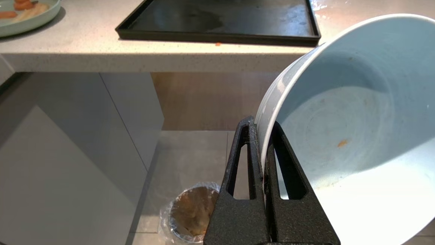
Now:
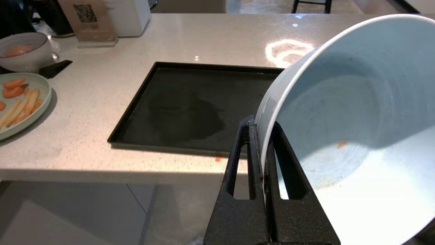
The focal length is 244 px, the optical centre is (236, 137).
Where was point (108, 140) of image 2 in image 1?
[117, 28]
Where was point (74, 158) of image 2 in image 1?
[83, 46]
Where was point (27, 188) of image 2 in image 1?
[37, 93]
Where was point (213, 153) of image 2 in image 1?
[213, 36]
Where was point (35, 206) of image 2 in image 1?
[45, 113]
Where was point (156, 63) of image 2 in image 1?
out of view
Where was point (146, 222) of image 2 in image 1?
[147, 182]
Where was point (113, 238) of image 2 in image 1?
[115, 179]
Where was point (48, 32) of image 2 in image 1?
out of view
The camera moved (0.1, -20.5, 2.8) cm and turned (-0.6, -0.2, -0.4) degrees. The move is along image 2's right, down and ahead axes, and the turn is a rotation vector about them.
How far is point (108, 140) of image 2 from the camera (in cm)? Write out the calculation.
Match in image 1: (117, 28)
Lens distortion: small
Without the rotation = (117, 28) rotated by (0.6, 0.2, 0.4) degrees = (118, 24)
Shift in y = 24 − 140 = -116 px
Pixels from centre = 24 − 137 = -113 px
Depth = (focal length × move down − pixels from centre × move ahead) / shift = (244 × (-20.5) − (-113) × 2.8) / (-116) = (-5002 − (-316.4)) / (-116) = -4685.6 / (-116) = 40.4 cm
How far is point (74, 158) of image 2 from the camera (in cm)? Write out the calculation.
Match in image 1: (83, 46)
Lens distortion: small
Without the rotation = (83, 46) rotated by (0.6, 0.2, 0.4) degrees = (84, 42)
Shift in y = 42 − 158 = -116 px
Pixels from centre = 42 − 137 = -95 px
Depth = (focal length × move down − pixels from centre × move ahead) / shift = (244 × (-20.5) − (-95) × 2.8) / (-116) = (-5002 − (-266)) / (-116) = -4736 / (-116) = 40.8 cm
